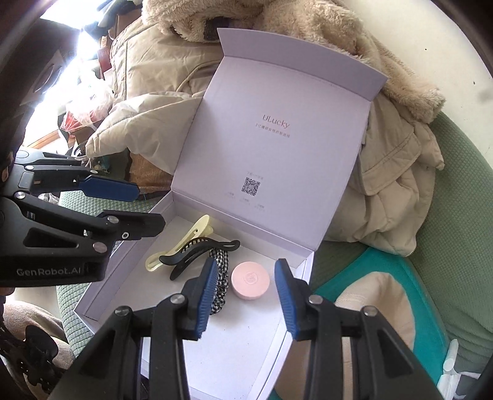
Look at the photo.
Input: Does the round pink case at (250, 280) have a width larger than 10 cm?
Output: no
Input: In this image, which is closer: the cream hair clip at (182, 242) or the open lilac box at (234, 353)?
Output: the open lilac box
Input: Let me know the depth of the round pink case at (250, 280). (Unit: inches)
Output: 9.2 in
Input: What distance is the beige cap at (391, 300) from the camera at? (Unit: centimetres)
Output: 21.2 cm
